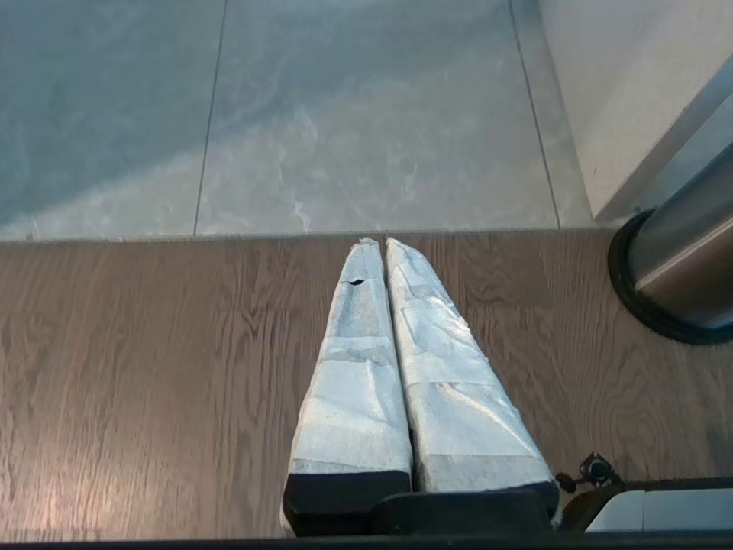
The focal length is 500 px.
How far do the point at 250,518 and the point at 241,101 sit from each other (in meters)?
0.738

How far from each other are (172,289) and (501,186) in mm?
586

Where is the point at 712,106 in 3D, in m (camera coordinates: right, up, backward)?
(0.408, 0.199, -0.611)

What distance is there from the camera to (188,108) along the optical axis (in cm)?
94.5

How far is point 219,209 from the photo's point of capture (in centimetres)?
84.9

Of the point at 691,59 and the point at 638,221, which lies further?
the point at 638,221

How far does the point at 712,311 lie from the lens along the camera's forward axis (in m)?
0.705

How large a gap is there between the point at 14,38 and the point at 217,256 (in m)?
0.724

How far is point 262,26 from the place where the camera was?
1.048 metres

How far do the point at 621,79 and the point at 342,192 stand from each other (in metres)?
0.461

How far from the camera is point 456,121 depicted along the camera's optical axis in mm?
947

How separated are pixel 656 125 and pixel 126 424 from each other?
83.9 cm

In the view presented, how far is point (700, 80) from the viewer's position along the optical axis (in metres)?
0.591

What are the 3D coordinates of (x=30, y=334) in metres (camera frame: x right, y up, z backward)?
(-0.528, -0.094, -0.741)

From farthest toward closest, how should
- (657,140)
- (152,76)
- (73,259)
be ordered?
(152,76) → (73,259) → (657,140)

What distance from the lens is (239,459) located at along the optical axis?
0.680 meters

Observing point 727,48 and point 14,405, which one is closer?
point 727,48

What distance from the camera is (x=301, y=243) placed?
82.5 centimetres

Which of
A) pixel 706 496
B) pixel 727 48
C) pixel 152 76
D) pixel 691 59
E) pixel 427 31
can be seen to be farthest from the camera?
pixel 427 31

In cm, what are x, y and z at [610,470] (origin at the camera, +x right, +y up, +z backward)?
(26.9, -21.8, -56.1)

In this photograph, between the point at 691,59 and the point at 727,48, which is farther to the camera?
the point at 691,59

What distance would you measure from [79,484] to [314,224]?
0.522 metres

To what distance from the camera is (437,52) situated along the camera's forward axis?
1.026 meters
